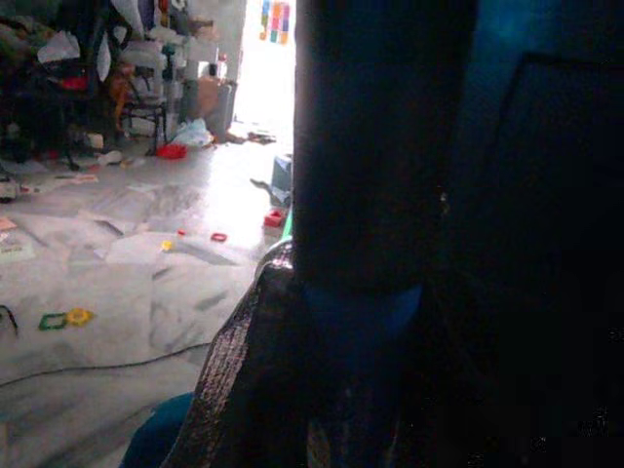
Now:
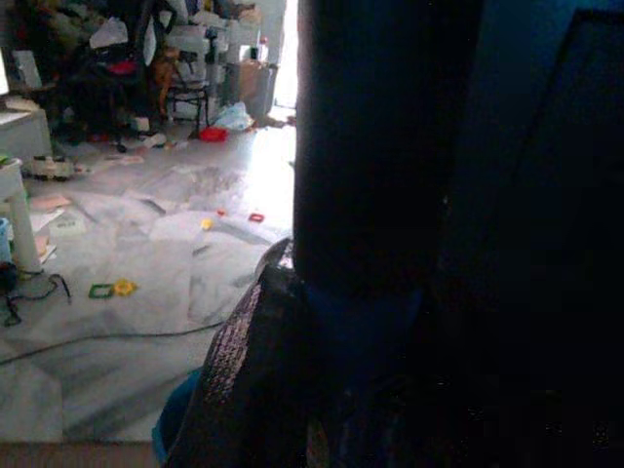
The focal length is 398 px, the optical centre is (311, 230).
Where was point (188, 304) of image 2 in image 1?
[149, 331]
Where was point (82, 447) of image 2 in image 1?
out of view
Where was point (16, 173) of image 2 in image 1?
out of view
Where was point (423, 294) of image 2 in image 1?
on the gripper
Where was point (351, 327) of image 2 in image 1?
on the gripper
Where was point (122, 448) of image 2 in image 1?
out of view
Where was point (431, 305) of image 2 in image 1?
on the gripper
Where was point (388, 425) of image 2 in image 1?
on the gripper
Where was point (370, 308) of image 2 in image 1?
on the gripper
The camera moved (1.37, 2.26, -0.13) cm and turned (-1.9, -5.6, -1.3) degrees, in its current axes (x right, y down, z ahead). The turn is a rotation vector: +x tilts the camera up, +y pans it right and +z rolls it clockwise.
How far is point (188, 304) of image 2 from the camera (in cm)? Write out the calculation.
Same point in image 1: (149, 331)
Lens distortion: small
Corrected for the turn = (149, 331) rotated by (1.9, 5.6, 1.3) degrees = (192, 311)
Disparity in y = 311 - 304 = 7 px, too small to triangulate
Depth by eye ≈ 136.6 cm
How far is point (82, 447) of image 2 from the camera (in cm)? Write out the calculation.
Same point in image 1: out of view, so can't triangulate
Depth by eye ≈ 89.6 cm
